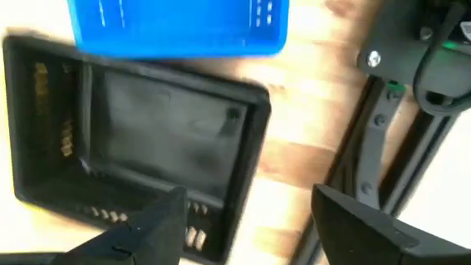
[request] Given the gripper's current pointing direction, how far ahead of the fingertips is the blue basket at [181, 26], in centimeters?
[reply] About 13.3 cm, forward only.
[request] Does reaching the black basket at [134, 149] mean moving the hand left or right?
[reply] Left, as far as I can tell.
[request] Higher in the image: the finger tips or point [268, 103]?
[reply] Point [268, 103] is higher in the image.
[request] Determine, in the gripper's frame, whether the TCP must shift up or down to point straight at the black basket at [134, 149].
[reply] Move the gripper down.
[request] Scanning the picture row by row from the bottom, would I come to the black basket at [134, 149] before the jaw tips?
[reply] No.
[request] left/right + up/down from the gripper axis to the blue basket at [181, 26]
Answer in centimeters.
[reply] Move the gripper 4.6 cm to the left and 7.3 cm up.
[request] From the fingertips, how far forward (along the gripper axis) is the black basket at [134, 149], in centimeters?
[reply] 13.8 cm ahead.
